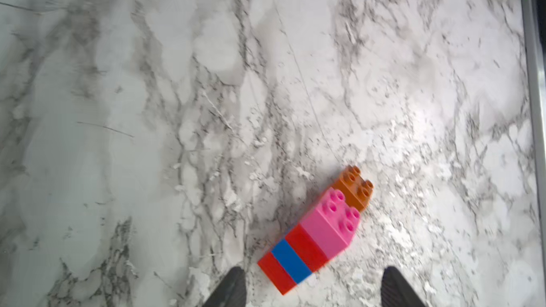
[request] Need the left-right offset of the pink brick at <331, 221> wrt the fingertips.
[reply] 1.5 cm right.
[request] What is the projected distance from the fingertips to the pink brick at <331, 221> along the approach direction?
[reply] Approx. 6.9 cm.
